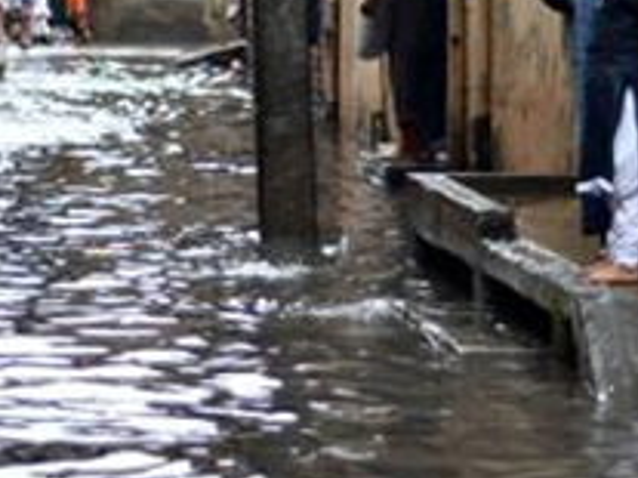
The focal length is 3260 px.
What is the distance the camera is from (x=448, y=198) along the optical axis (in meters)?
12.8

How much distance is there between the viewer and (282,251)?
46.2 ft

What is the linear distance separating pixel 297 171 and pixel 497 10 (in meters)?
3.74

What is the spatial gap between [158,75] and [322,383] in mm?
23021

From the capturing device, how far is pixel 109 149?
21.2 metres

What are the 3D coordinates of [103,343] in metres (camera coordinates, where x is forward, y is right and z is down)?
(11.13, -0.74, 0.36)

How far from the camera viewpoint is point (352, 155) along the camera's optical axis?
20.7m

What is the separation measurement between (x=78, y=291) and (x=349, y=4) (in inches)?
469

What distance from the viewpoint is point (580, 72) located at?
11.0 m

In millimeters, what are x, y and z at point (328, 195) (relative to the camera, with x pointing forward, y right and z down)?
(17533, 49, -232)

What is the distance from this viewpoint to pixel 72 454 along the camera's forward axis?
28.8 feet

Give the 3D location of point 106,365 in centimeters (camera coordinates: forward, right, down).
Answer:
(1059, -69, 41)

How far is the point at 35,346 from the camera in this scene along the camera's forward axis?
11.0 m

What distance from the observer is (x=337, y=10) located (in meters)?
25.1

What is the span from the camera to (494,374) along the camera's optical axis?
10.4 meters

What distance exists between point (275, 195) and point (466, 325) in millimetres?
2537

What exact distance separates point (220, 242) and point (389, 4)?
3015 mm
